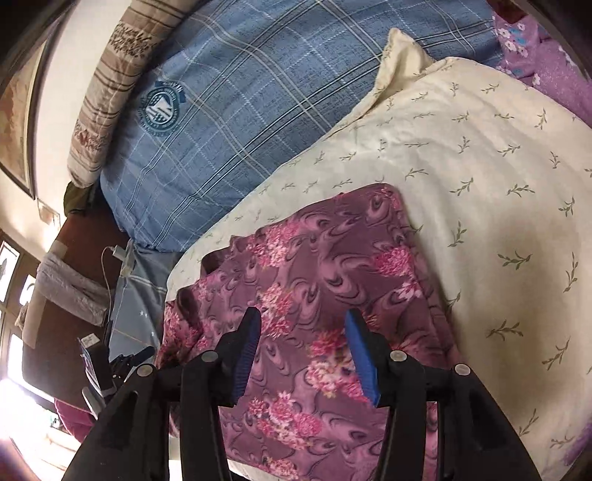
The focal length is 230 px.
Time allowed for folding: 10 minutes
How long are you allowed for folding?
I am allowed 10 minutes for folding.
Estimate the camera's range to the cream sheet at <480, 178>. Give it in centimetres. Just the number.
13.6
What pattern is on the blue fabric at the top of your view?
Plaid check with pale lines
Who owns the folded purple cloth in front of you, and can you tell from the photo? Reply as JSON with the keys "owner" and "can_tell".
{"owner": null, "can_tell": false}
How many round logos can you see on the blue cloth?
There is one round logo on the blue cloth.
